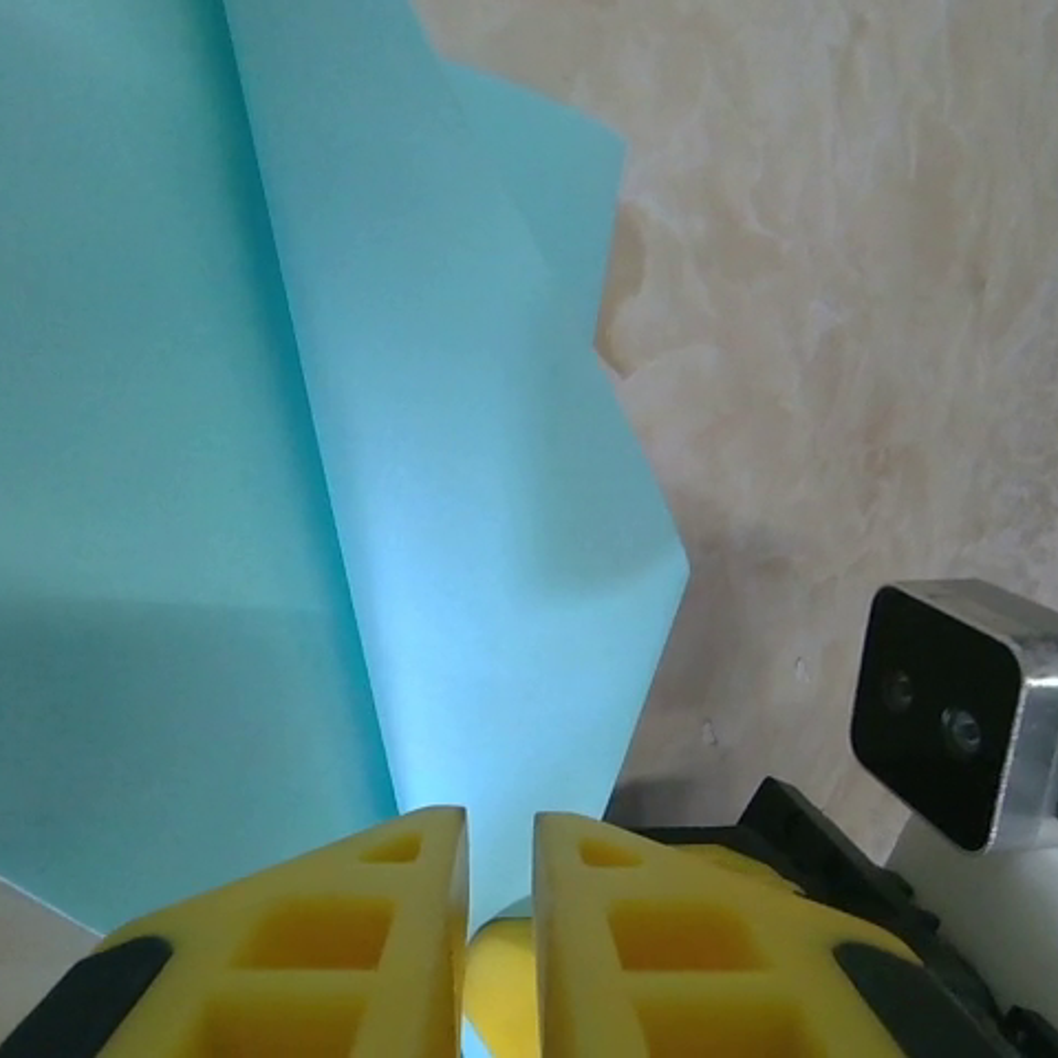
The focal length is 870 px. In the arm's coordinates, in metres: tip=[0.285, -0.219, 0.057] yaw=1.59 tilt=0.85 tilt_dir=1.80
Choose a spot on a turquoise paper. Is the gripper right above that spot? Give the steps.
Turquoise paper: at (311, 571)
Spot straight below the gripper: (273, 719)
Offset right in the image ≈ 0.006 m
Offset up in the image ≈ 0.021 m
Image right, in the arm's axes = (cos(yaw), sin(yaw)) = (cos(1.59), sin(1.59)) = (-0.019, 1.000)
Image up, in the arm's axes = (-sin(yaw), cos(yaw)) = (-1.000, -0.019)
Move = offset right × image right + offset up × image up = 0.006 × (-0.019, 1.000) + 0.021 × (-1.000, -0.019) = (-0.021, 0.006) m
Goal = tip + move = (0.285, -0.219) + (-0.021, 0.006) = (0.264, -0.213) m
Distance to move = √((-0.021)² + 0.006²) = 0.022 m
Lined up (within 0.02 m)? 0.022 ≥ 0.02, so no
